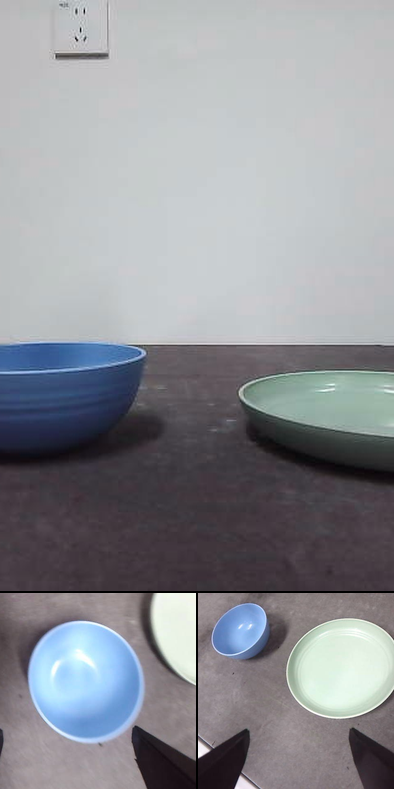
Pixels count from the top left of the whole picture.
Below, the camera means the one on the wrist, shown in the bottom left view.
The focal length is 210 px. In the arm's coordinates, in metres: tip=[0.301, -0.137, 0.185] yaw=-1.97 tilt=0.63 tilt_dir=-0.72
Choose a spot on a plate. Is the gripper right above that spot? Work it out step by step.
Plate: at (188, 624)
Spot straight below the gripper: (42, 733)
Error right in the image ~ 0.234 m
Error up in the image ~ 0.171 m
Image right, in the arm's axes = (cos(yaw), sin(yaw)) = (cos(-1.97), sin(-1.97)) = (-0.389, -0.921)
Image up, in the arm's axes = (-sin(yaw), cos(yaw)) = (0.921, -0.389)
Move = error right * image right + error up * image up = 0.234 * (-0.389, -0.921) + 0.171 * (0.921, -0.389) = (0.066, -0.282) m
New position = tip + move = (0.301, -0.137) + (0.066, -0.282) = (0.367, -0.419) m
Length of the move = sqrt(0.066**2 + (-0.282)**2) = 0.290 m
Lined up (within 0.02 m)? 0.290 >= 0.02, so no
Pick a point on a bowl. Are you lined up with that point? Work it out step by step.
Bowl: at (86, 682)
Spot straight below the gripper: (42, 733)
Error right in the image ~ 0.058 m
Error up in the image ~ 0.068 m
Image right, in the arm's axes = (cos(yaw), sin(yaw)) = (cos(-1.97), sin(-1.97)) = (-0.389, -0.921)
Image up, in the arm's axes = (-sin(yaw), cos(yaw)) = (0.921, -0.389)
Move = error right * image right + error up * image up = 0.058 * (-0.389, -0.921) + 0.068 * (0.921, -0.389) = (0.040, -0.080) m
New position = tip + move = (0.301, -0.137) + (0.040, -0.080) = (0.341, -0.217) m
Length of the move = sqrt(0.040**2 + (-0.080)**2) = 0.089 m
Lined up (within 0.02 m)? 0.089 >= 0.02, so no
